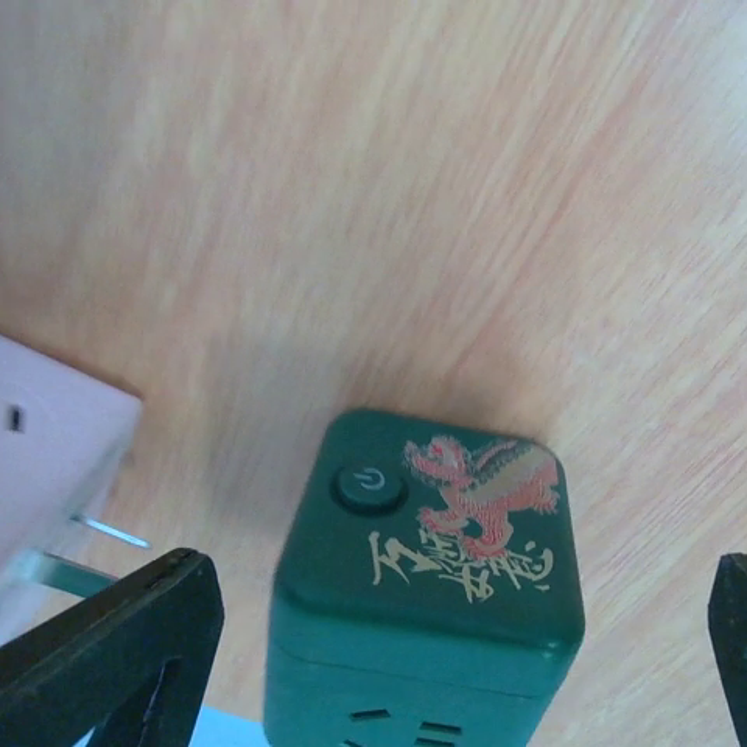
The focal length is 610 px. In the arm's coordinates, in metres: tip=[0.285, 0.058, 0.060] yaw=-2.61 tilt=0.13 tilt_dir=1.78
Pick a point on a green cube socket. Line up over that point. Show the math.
Green cube socket: at (428, 578)
Where the gripper would land: (478, 384)
Gap right in the image ≈ -0.007 m
Gap up in the image ≈ -0.008 m
Image right, in the arm's axes = (cos(yaw), sin(yaw)) = (cos(-2.61), sin(-2.61)) = (-0.862, -0.507)
Image up, in the arm's axes = (-sin(yaw), cos(yaw)) = (0.507, -0.862)
Move = gap right × image right + gap up × image up = -0.007 × (-0.862, -0.507) + (-0.008) × (0.507, -0.862) = (0.002, 0.010) m
Target = tip + move = (0.285, 0.058) + (0.002, 0.010) = (0.287, 0.068) m
Distance to move = √(0.002² + 0.010²) = 0.010 m
Lined up before the move (within 0.02 m)? 0.010 < 0.02, so yes
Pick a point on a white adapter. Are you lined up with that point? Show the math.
White adapter: at (31, 469)
Where the gripper would land: (478, 384)
Gap right in the image ≈ -0.089 m
Gap up in the image ≈ -0.003 m
Image right, in the arm's axes = (cos(yaw), sin(yaw)) = (cos(-2.61), sin(-2.61)) = (-0.862, -0.507)
Image up, in the arm's axes = (-sin(yaw), cos(yaw)) = (0.507, -0.862)
Move = gap right × image right + gap up × image up = -0.089 × (-0.862, -0.507) + (-0.003) × (0.507, -0.862) = (0.075, 0.048) m
Target = tip + move = (0.285, 0.058) + (0.075, 0.048) = (0.360, 0.106) m
Distance to move = √(0.075² + 0.048²) = 0.089 m
Lined up (within 0.02 m)? 0.089 ≥ 0.02, so no
